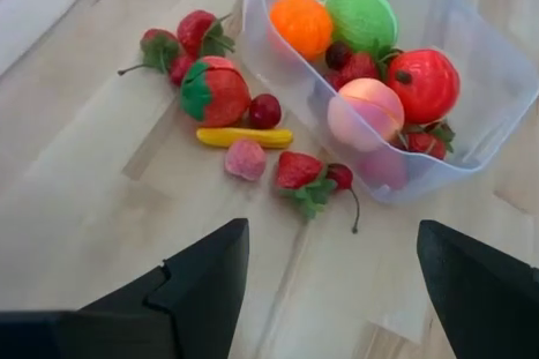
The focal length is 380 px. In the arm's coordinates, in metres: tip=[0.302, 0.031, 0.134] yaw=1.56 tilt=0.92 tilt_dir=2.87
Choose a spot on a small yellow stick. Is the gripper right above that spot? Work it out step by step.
Small yellow stick: pixel (245, 137)
Spot straight below the gripper: (246, 312)
Offset right in the image ≈ -0.013 m
Offset up in the image ≈ 0.103 m
Image right, in the arm's axes = (cos(yaw), sin(yaw)) = (cos(1.56), sin(1.56)) = (0.011, 1.000)
Image up, in the arm's axes = (-sin(yaw), cos(yaw)) = (-1.000, 0.011)
Move = offset right × image right + offset up × image up = -0.013 × (0.011, 1.000) + 0.103 × (-1.000, 0.011) = (-0.103, -0.012) m
Goal = tip + move = (0.302, 0.031) + (-0.103, -0.012) = (0.199, 0.019) m
Length of the move = √((-0.103)² + (-0.012)²) = 0.104 m
Lined up (within 0.02 m)? 0.104 ≥ 0.02, so no
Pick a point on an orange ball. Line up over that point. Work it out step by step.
Orange ball: pixel (302, 24)
Spot straight below the gripper: (246, 312)
Offset right in the image ≈ 0.019 m
Offset up in the image ≈ 0.197 m
Image right, in the arm's axes = (cos(yaw), sin(yaw)) = (cos(1.56), sin(1.56)) = (0.011, 1.000)
Image up, in the arm's axes = (-sin(yaw), cos(yaw)) = (-1.000, 0.011)
Move = offset right × image right + offset up × image up = 0.019 × (0.011, 1.000) + 0.197 × (-1.000, 0.011) = (-0.197, 0.021) m
Goal = tip + move = (0.302, 0.031) + (-0.197, 0.021) = (0.105, 0.052) m
Length of the move = √((-0.197)² + 0.021²) = 0.198 m
Lined up already (within 0.02 m)? 0.198 ≥ 0.02, so no
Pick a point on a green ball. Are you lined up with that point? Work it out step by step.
Green ball: pixel (359, 19)
Spot straight below the gripper: (246, 312)
Offset right in the image ≈ 0.065 m
Offset up in the image ≈ 0.216 m
Image right, in the arm's axes = (cos(yaw), sin(yaw)) = (cos(1.56), sin(1.56)) = (0.011, 1.000)
Image up, in the arm's axes = (-sin(yaw), cos(yaw)) = (-1.000, 0.011)
Move = offset right × image right + offset up × image up = 0.065 × (0.011, 1.000) + 0.216 × (-1.000, 0.011) = (-0.215, 0.067) m
Goal = tip + move = (0.302, 0.031) + (-0.215, 0.067) = (0.087, 0.098) m
Length of the move = √((-0.215)² + 0.067²) = 0.225 m
Lined up (within 0.02 m)? 0.225 ≥ 0.02, so no
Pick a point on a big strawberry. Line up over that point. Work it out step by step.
Big strawberry: pixel (212, 90)
Spot straight below the gripper: (246, 312)
Offset right in the image ≈ -0.039 m
Offset up in the image ≈ 0.120 m
Image right, in the arm's axes = (cos(yaw), sin(yaw)) = (cos(1.56), sin(1.56)) = (0.011, 1.000)
Image up, in the arm's axes = (-sin(yaw), cos(yaw)) = (-1.000, 0.011)
Move = offset right × image right + offset up × image up = -0.039 × (0.011, 1.000) + 0.120 × (-1.000, 0.011) = (-0.120, -0.038) m
Goal = tip + move = (0.302, 0.031) + (-0.120, -0.038) = (0.182, -0.007) m
Length of the move = √((-0.120)² + (-0.038)²) = 0.126 m
Lined up already (within 0.02 m)? 0.126 ≥ 0.02, so no
